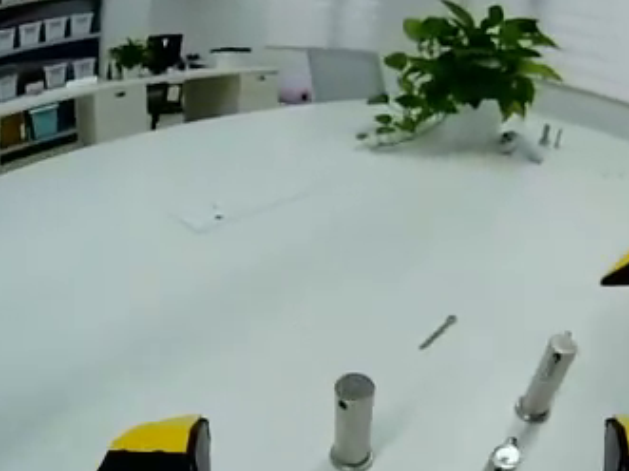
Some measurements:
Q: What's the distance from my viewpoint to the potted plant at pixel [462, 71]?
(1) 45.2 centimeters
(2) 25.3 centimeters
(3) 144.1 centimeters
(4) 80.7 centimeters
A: 4
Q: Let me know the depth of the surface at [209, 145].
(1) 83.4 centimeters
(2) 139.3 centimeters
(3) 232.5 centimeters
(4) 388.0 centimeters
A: 1
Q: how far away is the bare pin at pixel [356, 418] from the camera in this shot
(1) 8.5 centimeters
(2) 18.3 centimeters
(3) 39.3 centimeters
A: 2
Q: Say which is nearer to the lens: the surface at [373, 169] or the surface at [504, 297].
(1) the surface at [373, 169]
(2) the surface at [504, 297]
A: 2
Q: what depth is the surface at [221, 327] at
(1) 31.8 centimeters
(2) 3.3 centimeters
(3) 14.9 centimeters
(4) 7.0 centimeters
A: 1
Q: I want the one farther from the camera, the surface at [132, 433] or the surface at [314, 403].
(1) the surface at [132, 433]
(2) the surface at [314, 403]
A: 2
